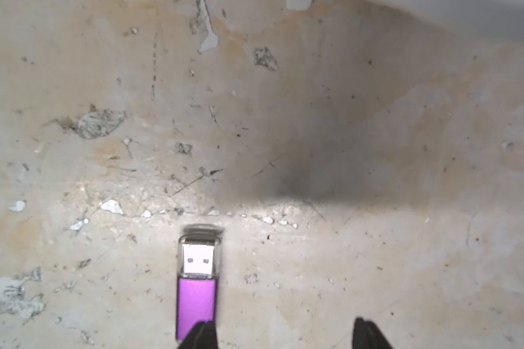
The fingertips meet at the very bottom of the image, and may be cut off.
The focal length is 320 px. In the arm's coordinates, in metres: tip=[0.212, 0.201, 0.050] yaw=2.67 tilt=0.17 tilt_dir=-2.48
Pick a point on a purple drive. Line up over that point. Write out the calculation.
Purple drive: at (200, 245)
Going straight down, the gripper lands at: (267, 252)
Offset right in the image ≈ -0.027 m
Offset up in the image ≈ 0.009 m
Image right, in the arm's axes = (cos(yaw), sin(yaw)) = (cos(2.67), sin(2.67)) = (-0.891, 0.454)
Image up, in the arm's axes = (-sin(yaw), cos(yaw)) = (-0.454, -0.891)
Move = offset right × image right + offset up × image up = -0.027 × (-0.891, 0.454) + 0.009 × (-0.454, -0.891) = (0.020, -0.020) m
New position = tip + move = (0.212, 0.201) + (0.020, -0.020) = (0.232, 0.181) m
Distance to move = √(0.020² + (-0.020)²) = 0.028 m
Lined up before moving (within 0.02 m)? 0.028 ≥ 0.02, so no
